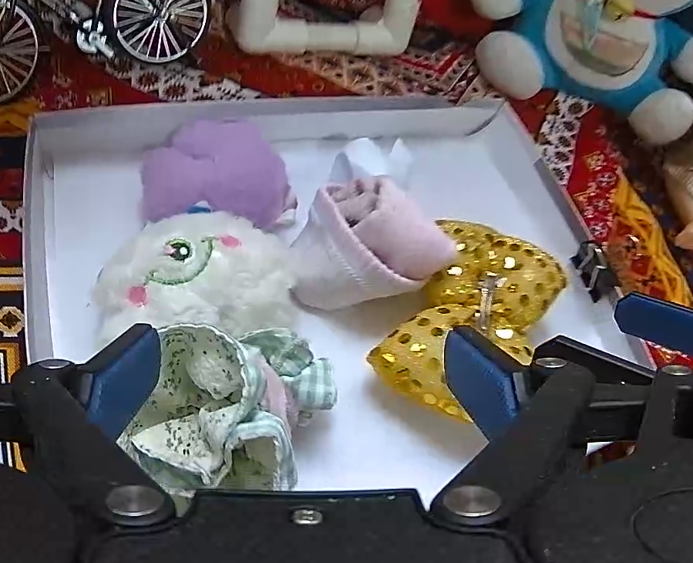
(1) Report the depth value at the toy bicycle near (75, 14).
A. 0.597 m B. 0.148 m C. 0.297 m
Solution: C
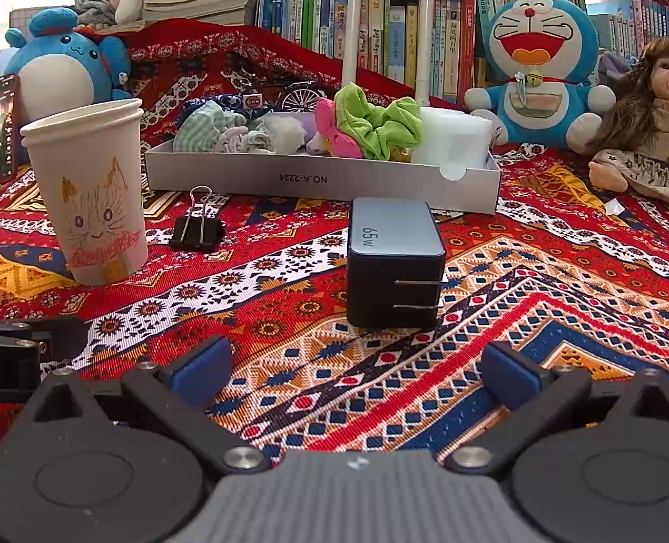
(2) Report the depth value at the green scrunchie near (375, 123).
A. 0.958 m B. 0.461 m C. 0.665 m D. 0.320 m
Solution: D
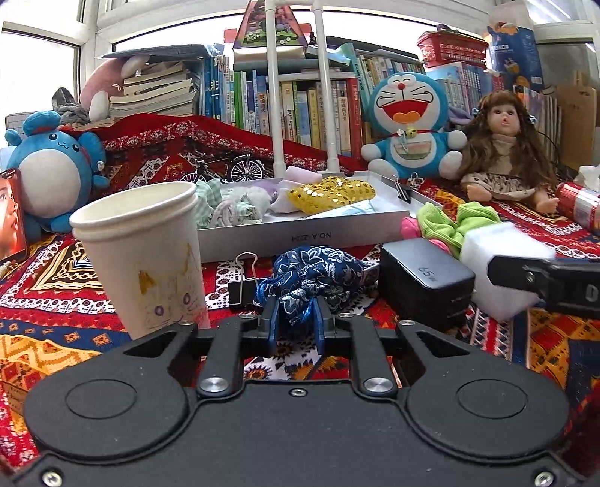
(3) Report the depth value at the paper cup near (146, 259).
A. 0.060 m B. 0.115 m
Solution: B
